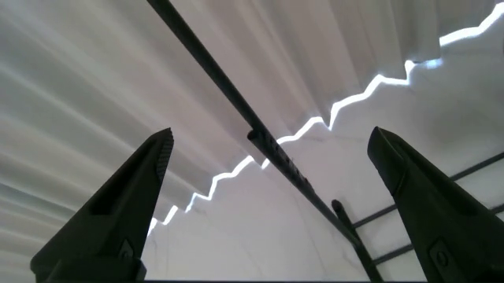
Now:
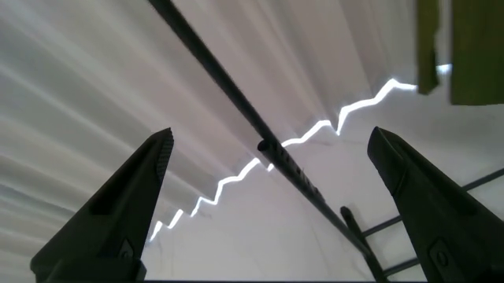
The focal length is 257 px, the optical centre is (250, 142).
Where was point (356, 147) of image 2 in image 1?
[347, 142]
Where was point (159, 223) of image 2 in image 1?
[154, 220]
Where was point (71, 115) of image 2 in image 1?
[66, 112]
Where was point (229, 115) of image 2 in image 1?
[223, 111]
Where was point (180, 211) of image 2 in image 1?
[175, 207]
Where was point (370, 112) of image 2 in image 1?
[360, 107]
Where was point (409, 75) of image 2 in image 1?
[395, 70]
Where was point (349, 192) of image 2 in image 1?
[341, 186]
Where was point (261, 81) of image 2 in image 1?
[253, 78]
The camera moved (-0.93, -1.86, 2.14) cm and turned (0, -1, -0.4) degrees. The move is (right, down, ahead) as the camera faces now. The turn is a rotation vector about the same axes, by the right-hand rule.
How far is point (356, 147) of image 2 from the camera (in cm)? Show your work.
In image 1: (347, 142)
Lens distortion: small
Without the rotation = (347, 142) rotated by (0, 1, 0.4) degrees = (352, 143)
Disparity in x = 352 - 356 = -4 px, too small to triangulate
Depth by eye: about 115.6 cm
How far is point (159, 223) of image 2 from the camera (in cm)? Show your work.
In image 1: (154, 220)
Lens distortion: small
Without the rotation = (154, 220) rotated by (0, 1, 0.4) degrees = (159, 219)
Disparity in y = 219 - 223 = -4 px, too small to triangulate
Depth by eye: about 149.4 cm
